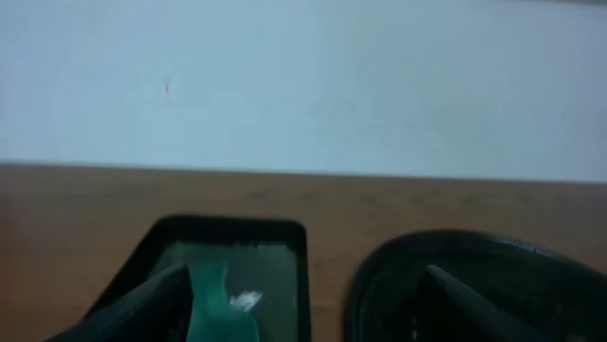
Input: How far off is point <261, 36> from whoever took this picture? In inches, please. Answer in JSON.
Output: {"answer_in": 20.1}
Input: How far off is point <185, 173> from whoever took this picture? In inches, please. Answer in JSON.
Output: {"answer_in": 23.3}
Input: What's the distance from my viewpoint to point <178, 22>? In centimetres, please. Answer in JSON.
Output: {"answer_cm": 48.8}
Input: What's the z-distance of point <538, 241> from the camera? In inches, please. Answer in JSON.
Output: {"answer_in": 18.3}
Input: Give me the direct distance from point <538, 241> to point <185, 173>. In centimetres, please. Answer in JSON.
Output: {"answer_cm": 60.8}
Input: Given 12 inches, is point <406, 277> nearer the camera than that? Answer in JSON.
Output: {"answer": false}
